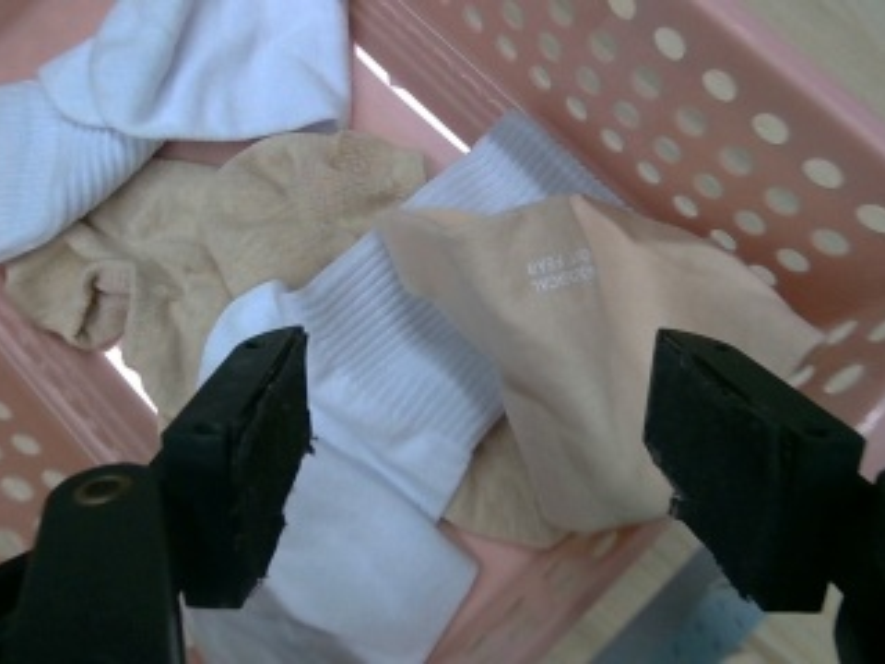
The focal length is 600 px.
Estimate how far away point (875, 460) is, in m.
0.111
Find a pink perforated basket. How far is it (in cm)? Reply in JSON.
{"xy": [728, 142], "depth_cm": 14.8}
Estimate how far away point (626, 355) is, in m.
0.156
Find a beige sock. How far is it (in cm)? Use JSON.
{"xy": [557, 280], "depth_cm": 13.8}
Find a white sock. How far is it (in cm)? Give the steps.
Position in the image: (203, 70)
Endpoints: (42, 70), (349, 70)
Size in pixels = 349 - 42 = 307 px
Real size ≈ 10.4 cm
Depth = focal length × real size / size in pixels = 600 × 10.4 / 307 = 20.3 cm
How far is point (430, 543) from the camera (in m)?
0.183
